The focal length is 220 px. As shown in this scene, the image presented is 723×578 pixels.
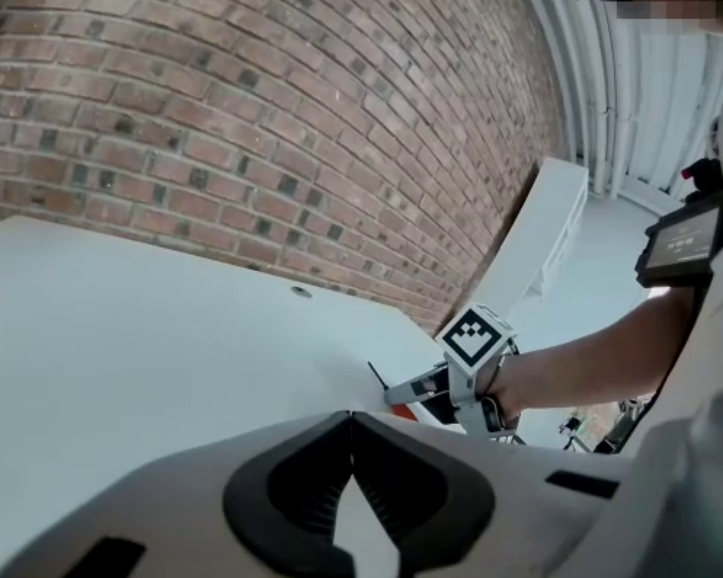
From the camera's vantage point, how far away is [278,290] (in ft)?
1.69

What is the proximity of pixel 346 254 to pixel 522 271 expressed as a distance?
0.97 m

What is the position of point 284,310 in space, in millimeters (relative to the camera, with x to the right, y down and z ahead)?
(-163, 45, 447)

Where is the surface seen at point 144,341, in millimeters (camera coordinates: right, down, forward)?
(-264, 60, 195)

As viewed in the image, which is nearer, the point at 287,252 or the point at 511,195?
the point at 287,252

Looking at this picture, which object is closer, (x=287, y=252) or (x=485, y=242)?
(x=287, y=252)

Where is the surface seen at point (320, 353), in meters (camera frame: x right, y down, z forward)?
(-0.073, 0.115, 0.379)

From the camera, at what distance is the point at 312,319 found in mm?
471

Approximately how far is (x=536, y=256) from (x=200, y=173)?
55.48 inches

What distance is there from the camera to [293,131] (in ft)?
1.44

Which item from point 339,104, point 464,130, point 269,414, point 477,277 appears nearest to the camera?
point 269,414

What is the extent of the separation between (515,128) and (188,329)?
4.737 ft

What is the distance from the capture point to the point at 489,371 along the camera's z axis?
0.23 meters

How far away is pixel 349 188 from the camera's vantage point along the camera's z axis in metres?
0.59

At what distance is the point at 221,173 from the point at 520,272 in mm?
1326

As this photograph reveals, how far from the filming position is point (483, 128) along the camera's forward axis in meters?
0.74

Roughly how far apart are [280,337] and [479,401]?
1.037 feet

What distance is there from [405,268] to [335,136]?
54.3 cm

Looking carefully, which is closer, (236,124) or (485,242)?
(236,124)

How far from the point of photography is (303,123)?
17.35 inches

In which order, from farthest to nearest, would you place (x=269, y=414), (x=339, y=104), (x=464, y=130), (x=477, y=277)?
(x=477, y=277) > (x=464, y=130) > (x=339, y=104) > (x=269, y=414)

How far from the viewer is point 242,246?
0.50 meters

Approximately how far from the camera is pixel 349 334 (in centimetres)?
50.4
